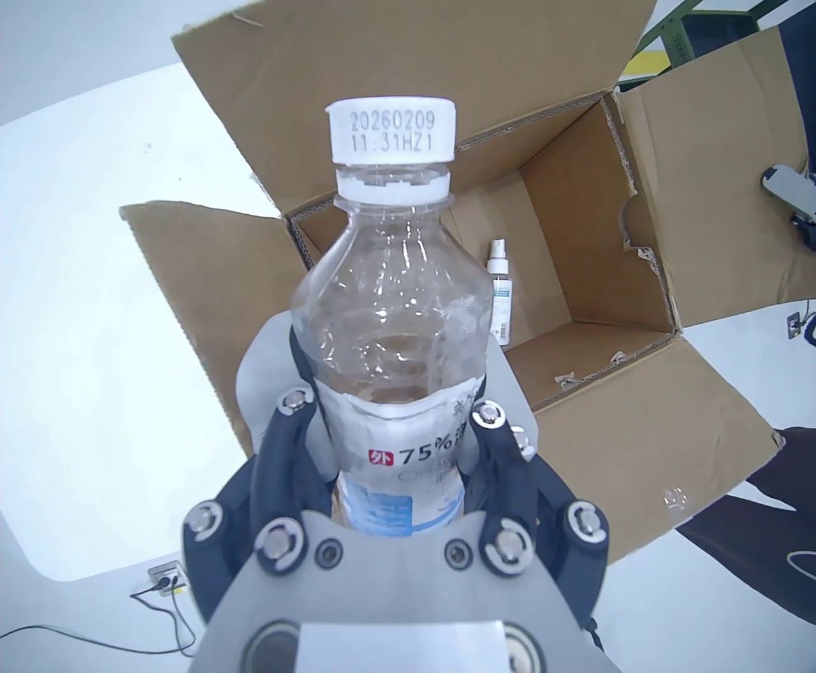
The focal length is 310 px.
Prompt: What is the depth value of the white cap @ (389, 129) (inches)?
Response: It's about 2.7 in away.

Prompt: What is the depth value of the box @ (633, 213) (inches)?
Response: It's about 10.6 in away.

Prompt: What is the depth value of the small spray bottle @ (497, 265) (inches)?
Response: It's about 15.0 in away.

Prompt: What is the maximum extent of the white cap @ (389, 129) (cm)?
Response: It's 3.1 cm long.

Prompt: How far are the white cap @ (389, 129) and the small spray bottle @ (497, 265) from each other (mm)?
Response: About 341 mm.

